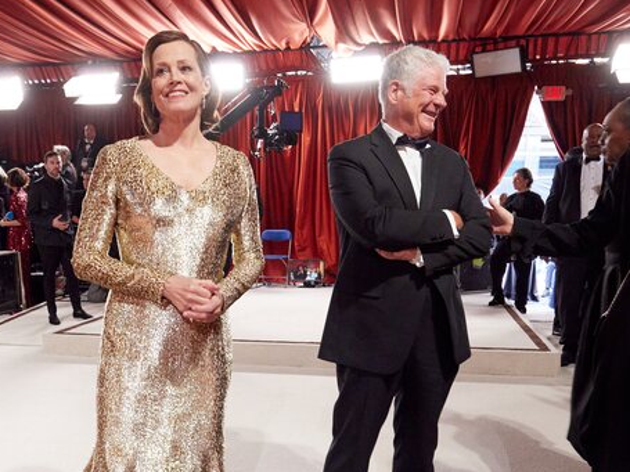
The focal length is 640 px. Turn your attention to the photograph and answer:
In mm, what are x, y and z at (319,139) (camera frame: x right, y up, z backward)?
(11, 1561, -10992)

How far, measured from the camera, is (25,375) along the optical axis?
4769 millimetres

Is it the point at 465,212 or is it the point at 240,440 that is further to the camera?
the point at 240,440

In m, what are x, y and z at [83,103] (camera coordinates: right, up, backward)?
(-3.95, 2.25, -10.76)

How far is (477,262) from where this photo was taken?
2.20m

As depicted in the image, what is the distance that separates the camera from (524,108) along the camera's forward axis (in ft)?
34.6

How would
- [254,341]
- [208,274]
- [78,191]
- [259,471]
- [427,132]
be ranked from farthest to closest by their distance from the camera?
[78,191]
[254,341]
[259,471]
[427,132]
[208,274]

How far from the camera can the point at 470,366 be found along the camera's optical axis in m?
5.25

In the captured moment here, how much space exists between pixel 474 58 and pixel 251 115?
3397mm

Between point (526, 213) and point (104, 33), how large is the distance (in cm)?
585

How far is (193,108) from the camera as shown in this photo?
175cm

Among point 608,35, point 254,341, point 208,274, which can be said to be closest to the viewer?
point 208,274

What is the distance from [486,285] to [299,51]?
4.42 meters

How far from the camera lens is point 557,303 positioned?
21.9 ft

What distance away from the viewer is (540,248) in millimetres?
2324

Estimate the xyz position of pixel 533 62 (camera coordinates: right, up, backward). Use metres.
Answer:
(3.15, 2.51, -10.54)

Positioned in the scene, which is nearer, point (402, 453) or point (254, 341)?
point (402, 453)

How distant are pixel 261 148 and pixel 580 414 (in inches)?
315

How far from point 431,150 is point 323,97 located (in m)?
8.86

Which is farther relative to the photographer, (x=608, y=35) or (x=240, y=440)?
(x=608, y=35)

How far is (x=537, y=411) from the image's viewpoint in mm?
4363

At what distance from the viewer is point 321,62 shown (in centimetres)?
1023

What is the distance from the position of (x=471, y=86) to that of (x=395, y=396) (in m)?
9.04
